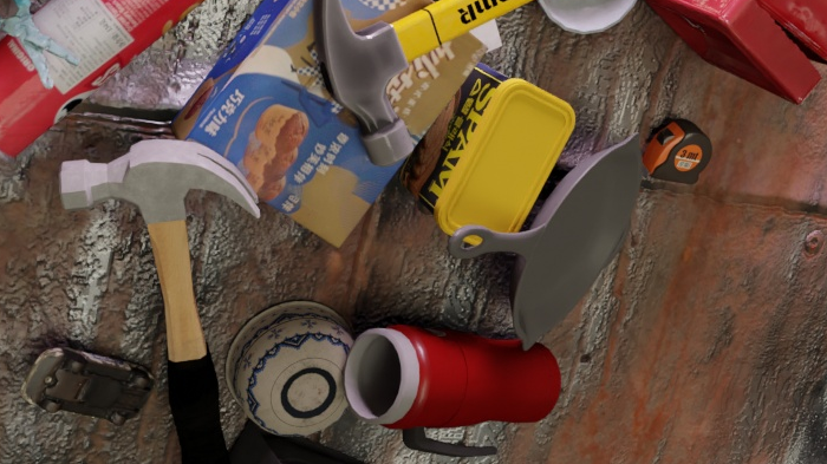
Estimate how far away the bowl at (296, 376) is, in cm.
92.2
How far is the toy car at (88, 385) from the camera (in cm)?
85.4
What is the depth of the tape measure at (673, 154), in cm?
102.9
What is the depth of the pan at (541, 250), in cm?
89.9
